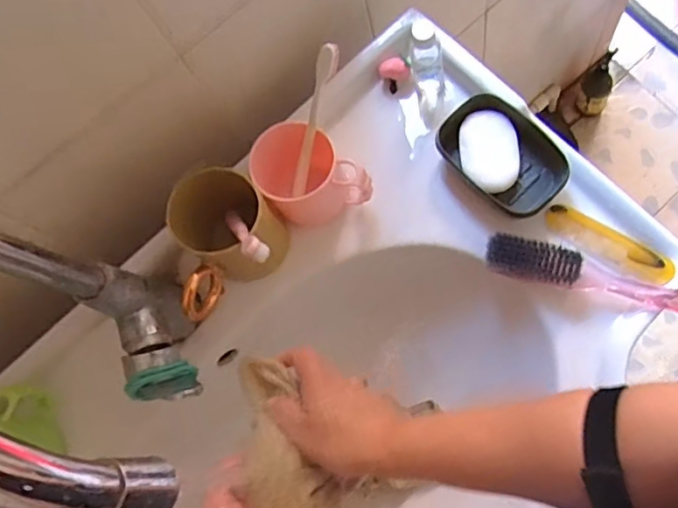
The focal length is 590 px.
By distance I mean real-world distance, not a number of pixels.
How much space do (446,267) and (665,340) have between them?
0.89 metres

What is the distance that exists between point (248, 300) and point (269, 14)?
0.28 meters

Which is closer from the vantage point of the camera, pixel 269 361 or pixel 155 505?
pixel 155 505

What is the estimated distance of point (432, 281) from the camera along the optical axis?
0.62m

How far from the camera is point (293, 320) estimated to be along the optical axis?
0.63 m

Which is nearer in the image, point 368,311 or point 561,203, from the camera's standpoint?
point 561,203

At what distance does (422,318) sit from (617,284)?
0.21 metres

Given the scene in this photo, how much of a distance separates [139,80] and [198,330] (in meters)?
0.23

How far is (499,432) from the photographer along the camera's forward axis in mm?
344

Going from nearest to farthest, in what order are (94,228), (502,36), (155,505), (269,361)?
(155,505) → (269,361) → (94,228) → (502,36)

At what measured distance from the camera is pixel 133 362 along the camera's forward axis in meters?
0.53

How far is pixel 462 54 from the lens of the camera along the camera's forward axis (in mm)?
604

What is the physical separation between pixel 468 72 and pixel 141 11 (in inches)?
11.76

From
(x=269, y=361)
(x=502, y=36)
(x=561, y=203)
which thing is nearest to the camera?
(x=269, y=361)

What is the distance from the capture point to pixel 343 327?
648 millimetres

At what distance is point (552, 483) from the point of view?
32.2 cm

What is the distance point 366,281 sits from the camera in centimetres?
62.5

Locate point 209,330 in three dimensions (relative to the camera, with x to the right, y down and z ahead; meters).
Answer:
(-0.122, 0.077, 0.619)

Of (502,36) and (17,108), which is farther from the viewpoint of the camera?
(502,36)

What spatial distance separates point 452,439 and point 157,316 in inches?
11.74

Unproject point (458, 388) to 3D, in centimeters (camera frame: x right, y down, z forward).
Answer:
(13.5, 15.1, 63.7)

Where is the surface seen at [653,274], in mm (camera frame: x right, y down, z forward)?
(312, 20, 534)

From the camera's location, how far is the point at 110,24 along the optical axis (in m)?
0.52
